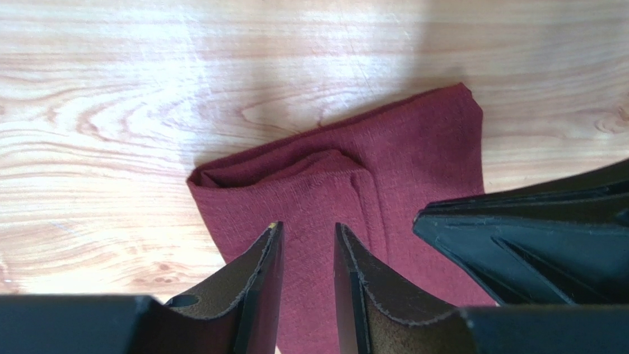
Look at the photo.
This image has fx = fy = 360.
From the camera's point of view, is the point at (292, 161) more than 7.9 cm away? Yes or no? yes
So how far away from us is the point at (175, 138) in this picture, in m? approximately 0.183 m
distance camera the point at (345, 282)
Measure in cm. approximately 10.1 cm
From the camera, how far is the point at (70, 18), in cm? approximately 15.1 cm
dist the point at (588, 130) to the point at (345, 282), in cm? approximately 20.6 cm
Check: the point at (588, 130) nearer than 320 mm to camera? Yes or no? yes
